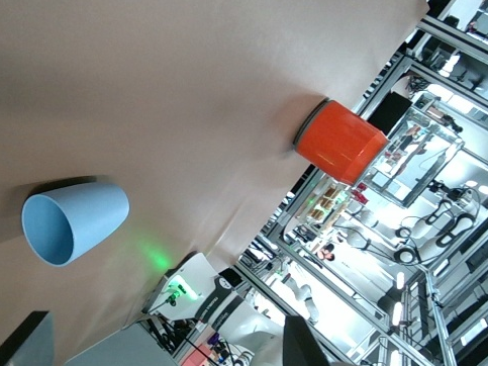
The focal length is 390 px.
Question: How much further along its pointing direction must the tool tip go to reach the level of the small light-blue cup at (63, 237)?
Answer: approx. 29.4 cm

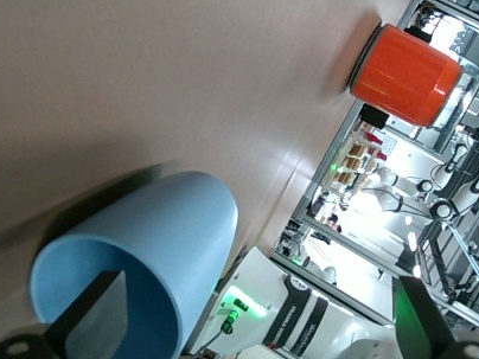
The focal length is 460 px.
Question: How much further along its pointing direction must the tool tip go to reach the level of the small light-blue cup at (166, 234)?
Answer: approx. 5.3 cm

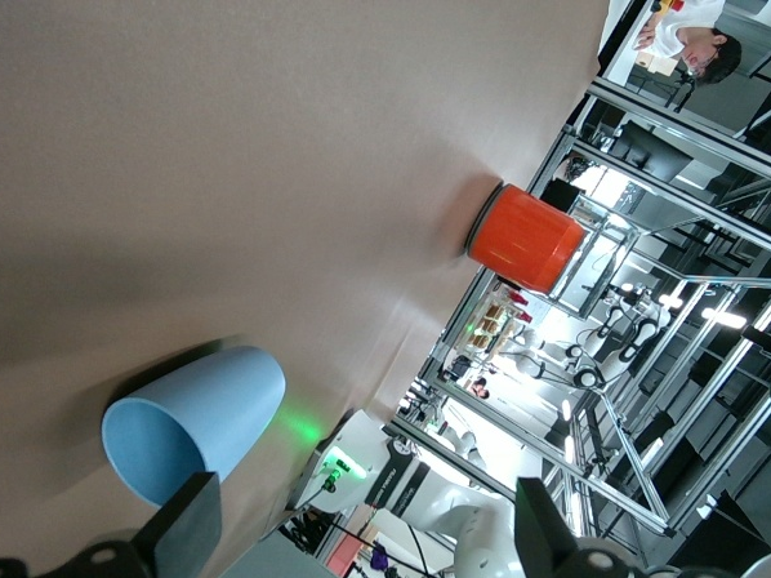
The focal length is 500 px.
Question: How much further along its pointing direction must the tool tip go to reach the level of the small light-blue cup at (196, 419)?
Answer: approx. 11.8 cm

